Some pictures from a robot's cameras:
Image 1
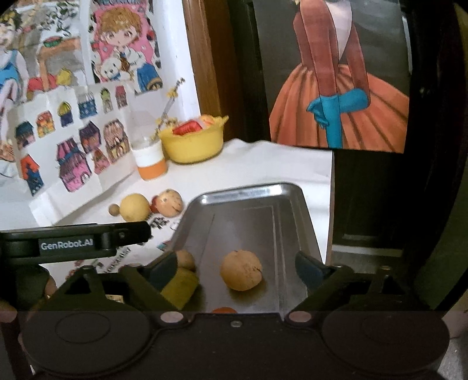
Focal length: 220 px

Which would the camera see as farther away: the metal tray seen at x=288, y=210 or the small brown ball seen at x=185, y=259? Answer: metal tray
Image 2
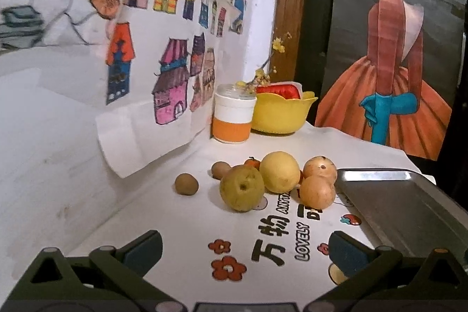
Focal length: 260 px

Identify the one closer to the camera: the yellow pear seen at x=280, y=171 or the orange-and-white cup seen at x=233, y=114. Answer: yellow pear
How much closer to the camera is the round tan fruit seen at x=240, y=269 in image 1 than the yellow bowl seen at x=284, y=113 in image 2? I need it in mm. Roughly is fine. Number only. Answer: 332
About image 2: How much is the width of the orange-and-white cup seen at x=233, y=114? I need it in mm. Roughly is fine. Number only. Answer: 79
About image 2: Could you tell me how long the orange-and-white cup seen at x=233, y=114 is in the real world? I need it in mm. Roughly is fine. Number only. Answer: 124
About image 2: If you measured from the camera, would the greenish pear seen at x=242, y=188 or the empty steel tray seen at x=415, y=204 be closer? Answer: greenish pear
